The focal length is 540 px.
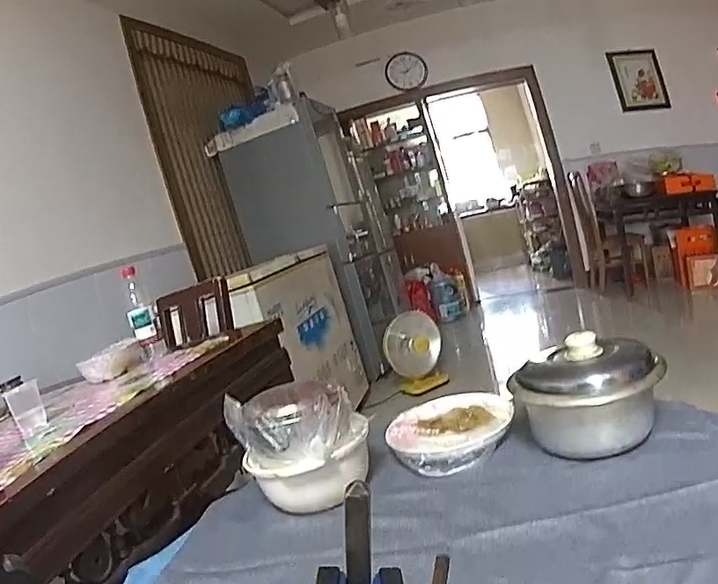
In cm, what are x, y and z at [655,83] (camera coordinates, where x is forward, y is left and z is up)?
(415.3, -260.7, 207.8)

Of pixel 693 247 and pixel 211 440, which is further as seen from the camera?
pixel 693 247

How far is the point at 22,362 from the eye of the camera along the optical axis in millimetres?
1613

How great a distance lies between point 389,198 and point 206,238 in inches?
92.26

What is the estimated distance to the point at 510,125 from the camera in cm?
481.1

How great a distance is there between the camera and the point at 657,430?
65.2 centimetres

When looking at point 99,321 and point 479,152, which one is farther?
point 479,152

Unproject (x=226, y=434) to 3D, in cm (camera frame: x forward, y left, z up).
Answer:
(94.3, 24.3, -25.4)

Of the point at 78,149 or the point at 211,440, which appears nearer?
the point at 211,440

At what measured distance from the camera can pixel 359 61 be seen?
4.760 metres

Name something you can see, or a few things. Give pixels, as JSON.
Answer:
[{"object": "thin metal utensil handle", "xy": [356, 525]}]

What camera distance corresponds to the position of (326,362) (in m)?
2.554

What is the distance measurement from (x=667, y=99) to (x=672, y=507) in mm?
4874

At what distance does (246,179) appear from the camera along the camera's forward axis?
3.304 meters

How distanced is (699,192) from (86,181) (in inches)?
157.07

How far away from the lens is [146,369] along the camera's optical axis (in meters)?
1.052

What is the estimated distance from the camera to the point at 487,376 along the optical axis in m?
2.936

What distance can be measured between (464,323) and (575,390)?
3.741 meters
